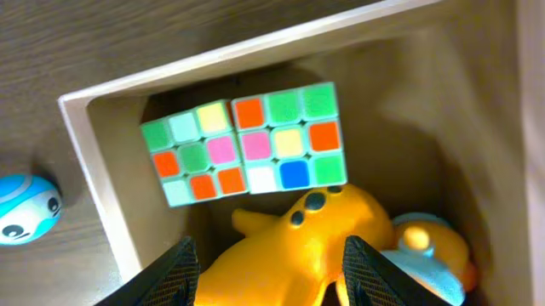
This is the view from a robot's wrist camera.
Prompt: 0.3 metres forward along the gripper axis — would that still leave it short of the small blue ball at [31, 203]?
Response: no

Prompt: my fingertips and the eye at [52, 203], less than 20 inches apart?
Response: yes

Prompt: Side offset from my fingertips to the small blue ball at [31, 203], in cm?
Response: 20.1 centimetres left

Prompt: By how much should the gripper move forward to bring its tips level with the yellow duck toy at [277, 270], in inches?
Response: 1.7 inches

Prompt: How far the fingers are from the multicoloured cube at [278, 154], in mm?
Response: 69 millimetres

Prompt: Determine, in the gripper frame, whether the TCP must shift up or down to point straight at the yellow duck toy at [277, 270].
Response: down

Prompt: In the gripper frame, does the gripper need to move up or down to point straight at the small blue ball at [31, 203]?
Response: down

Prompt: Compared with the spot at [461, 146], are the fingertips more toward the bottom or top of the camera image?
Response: bottom

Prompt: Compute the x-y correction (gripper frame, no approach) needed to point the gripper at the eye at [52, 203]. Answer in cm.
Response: 19.6 centimetres left and 7.4 centimetres down

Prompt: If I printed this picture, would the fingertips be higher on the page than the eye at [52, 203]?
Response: no

